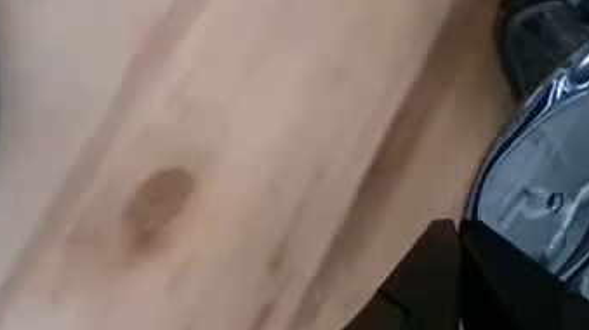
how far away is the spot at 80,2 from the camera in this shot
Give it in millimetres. about 217 mm
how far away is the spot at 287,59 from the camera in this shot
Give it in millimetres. about 232 mm
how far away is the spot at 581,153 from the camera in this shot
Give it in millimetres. about 115 mm
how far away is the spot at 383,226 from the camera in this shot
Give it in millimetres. about 240 mm
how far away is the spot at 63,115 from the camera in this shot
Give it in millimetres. about 215 mm
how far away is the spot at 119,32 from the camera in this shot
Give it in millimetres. about 220 mm
